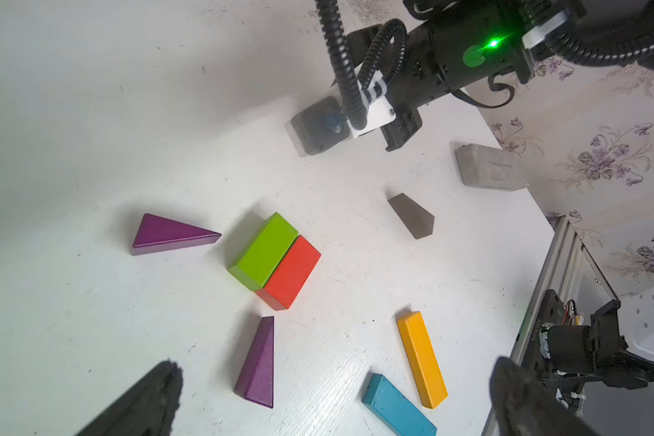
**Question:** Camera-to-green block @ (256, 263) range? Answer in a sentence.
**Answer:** Relative to the camera, the green block @ (256, 263) sits at a depth of 27.1 cm.

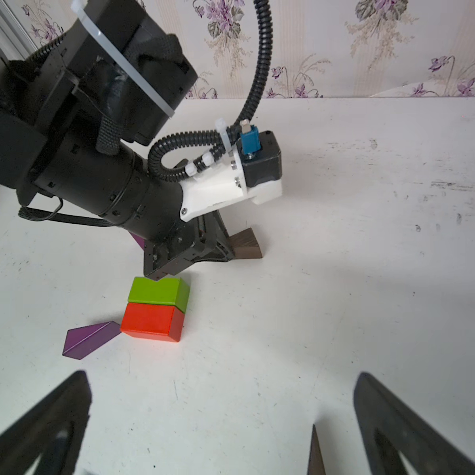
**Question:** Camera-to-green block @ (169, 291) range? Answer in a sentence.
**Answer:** Relative to the camera, the green block @ (169, 291) sits at a depth of 29.5 cm.

